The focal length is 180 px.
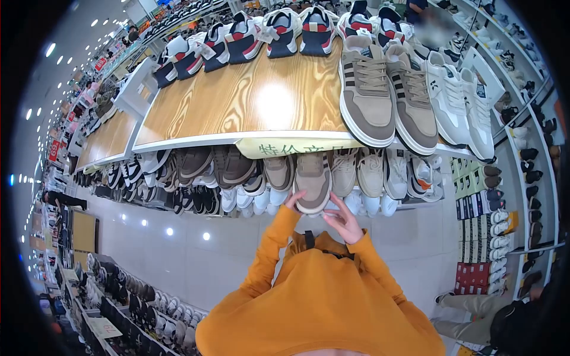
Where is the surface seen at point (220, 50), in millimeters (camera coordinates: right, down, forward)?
(-224, -420, 419)

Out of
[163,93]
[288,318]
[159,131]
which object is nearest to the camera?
[288,318]

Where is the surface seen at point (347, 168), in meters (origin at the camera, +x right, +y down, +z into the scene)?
(0.195, -0.063, 0.632)

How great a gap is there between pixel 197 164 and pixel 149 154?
0.307 m

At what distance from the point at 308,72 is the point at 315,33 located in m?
0.121

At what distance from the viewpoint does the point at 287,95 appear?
0.389m

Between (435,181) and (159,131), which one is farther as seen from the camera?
(435,181)

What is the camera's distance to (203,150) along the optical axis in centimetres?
63.7

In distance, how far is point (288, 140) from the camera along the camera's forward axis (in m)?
0.368

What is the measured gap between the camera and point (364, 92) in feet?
0.939

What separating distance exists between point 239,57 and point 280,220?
477mm

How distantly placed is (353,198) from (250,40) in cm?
87.2

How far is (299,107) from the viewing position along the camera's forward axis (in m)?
0.375

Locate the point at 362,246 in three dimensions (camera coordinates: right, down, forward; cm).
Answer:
(17.4, 15.0, 41.3)

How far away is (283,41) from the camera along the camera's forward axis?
0.377m

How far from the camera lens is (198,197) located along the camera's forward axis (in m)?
1.088

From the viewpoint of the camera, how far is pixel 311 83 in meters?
0.390

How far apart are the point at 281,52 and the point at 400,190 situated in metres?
0.617

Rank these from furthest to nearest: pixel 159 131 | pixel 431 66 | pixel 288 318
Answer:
pixel 159 131 > pixel 431 66 > pixel 288 318

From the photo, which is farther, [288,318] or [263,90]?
[263,90]

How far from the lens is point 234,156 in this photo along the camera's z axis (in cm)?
57.4

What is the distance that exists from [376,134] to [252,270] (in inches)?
16.57

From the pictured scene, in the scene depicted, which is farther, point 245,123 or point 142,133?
point 142,133
